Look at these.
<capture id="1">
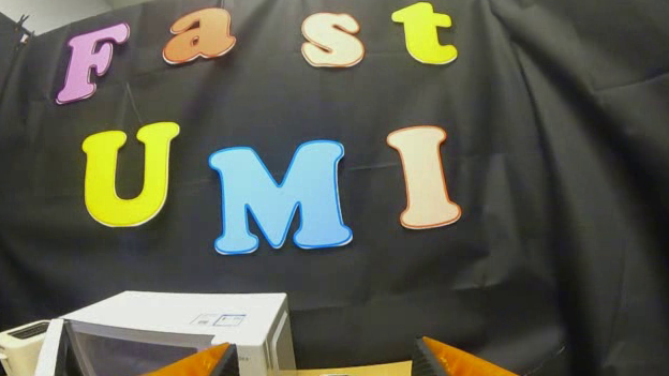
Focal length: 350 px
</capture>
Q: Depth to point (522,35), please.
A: 855 mm
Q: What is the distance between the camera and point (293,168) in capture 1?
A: 867 mm
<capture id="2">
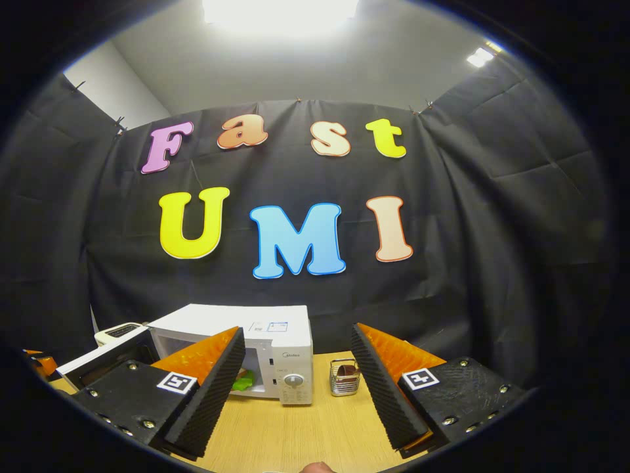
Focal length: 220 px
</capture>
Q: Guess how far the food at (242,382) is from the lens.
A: 384 mm
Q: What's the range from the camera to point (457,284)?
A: 749 mm
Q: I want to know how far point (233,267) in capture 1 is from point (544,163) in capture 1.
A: 894 mm
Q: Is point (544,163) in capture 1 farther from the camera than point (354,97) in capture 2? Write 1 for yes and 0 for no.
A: 0
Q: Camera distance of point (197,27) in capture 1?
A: 925 mm
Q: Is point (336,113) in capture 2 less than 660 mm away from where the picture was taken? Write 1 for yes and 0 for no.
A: 0
